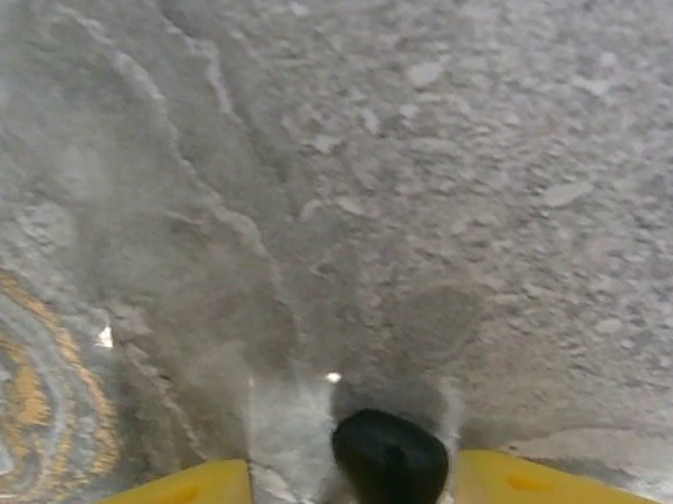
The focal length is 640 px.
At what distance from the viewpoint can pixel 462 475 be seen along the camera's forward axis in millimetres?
88

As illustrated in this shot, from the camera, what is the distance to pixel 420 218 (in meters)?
0.079

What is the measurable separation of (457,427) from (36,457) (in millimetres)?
61

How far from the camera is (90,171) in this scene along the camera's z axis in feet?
0.248

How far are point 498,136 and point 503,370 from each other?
0.108 feet

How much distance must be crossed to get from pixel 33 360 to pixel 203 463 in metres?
0.028

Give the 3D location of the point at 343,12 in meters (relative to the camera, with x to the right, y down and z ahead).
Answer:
(0.001, -0.026, 0.069)

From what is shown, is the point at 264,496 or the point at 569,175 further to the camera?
the point at 264,496

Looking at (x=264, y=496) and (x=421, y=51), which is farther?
(x=264, y=496)

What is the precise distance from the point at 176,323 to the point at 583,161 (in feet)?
0.181

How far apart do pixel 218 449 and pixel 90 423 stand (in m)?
0.018

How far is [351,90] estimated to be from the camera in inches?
2.84

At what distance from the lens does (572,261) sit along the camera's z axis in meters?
0.081

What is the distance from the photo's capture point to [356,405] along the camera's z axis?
90mm

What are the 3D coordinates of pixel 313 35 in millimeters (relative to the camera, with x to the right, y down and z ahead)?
(-2, -24, 70)

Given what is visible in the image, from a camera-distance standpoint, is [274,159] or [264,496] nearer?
[274,159]

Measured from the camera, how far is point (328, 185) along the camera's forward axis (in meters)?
0.077

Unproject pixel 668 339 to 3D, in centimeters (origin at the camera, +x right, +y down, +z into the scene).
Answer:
(4.5, 1.2, 8.6)

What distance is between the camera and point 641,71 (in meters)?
0.071

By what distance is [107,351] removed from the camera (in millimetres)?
86

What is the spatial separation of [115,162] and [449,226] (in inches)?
1.61
